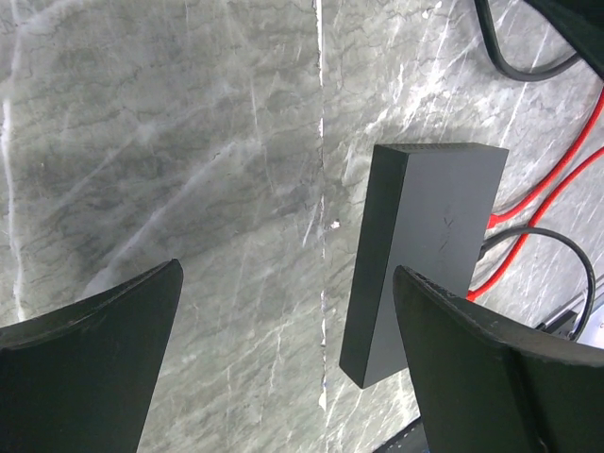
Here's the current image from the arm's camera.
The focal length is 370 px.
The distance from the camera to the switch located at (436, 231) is 0.225 m.
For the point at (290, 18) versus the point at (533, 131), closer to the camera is the point at (290, 18).
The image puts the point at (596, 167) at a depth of 0.403 m.
